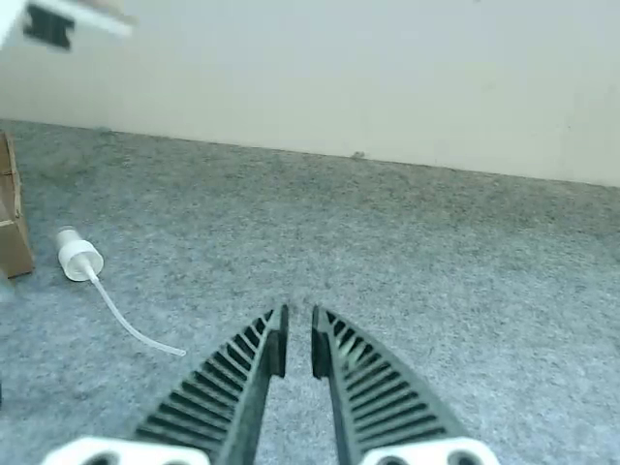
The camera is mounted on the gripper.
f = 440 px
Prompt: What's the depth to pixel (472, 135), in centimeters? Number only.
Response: 43.1

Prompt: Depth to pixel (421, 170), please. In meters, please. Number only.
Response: 0.440

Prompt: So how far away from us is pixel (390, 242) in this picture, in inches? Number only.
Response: 13.4

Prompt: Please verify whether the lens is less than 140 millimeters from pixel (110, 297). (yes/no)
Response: no

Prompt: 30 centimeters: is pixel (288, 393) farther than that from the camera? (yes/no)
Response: no

